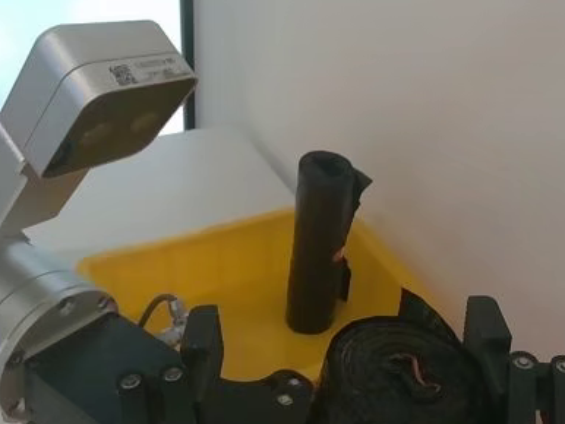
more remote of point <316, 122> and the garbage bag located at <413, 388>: point <316, 122>
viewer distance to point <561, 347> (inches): 14.4
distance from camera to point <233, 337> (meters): 0.490
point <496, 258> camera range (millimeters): 402
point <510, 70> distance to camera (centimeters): 35.7
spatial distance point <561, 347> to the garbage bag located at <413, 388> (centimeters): 27.6
